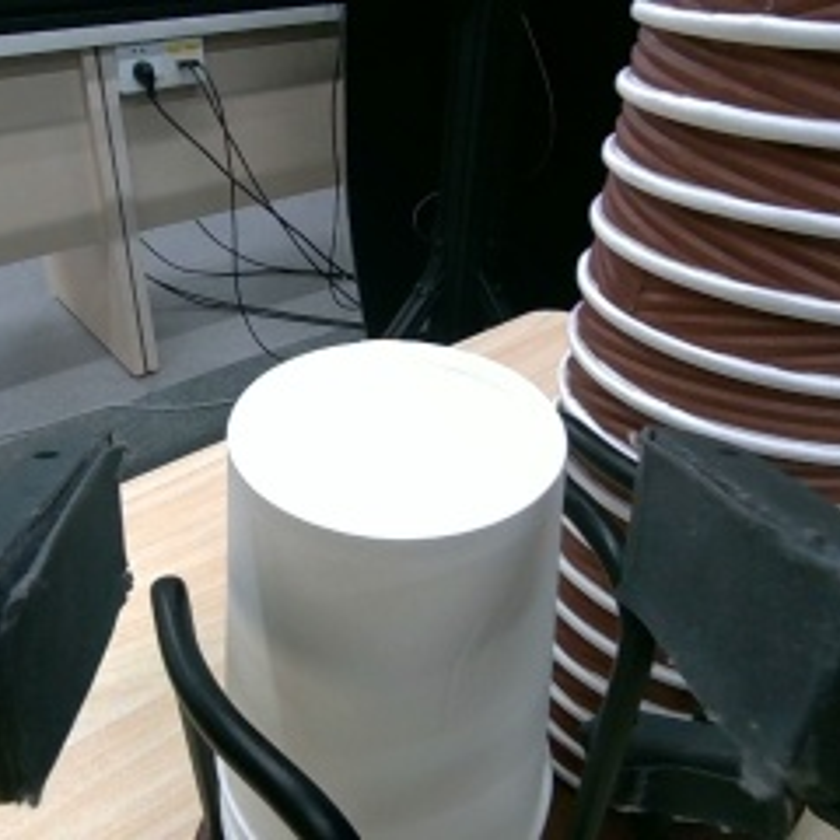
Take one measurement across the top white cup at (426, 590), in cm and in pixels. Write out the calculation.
Actual span ~ 5.8 cm
Edge pixels: (230, 587), (555, 592)
Apparent span = sqrt((555 - 230)**2 + (592 - 587)**2) = 325 px
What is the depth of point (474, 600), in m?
0.124
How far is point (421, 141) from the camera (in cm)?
132.6
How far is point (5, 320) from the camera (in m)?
1.920
